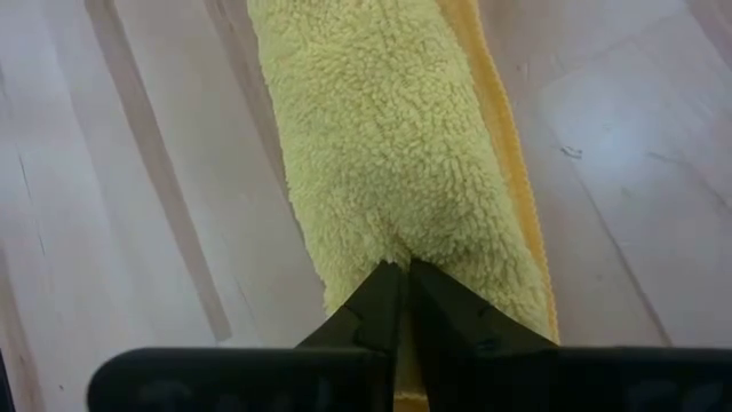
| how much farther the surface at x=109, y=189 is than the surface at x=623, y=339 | 2.6 inches. |
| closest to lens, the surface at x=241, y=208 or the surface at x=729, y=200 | The surface at x=729, y=200. |
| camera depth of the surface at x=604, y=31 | 4.1 inches. |
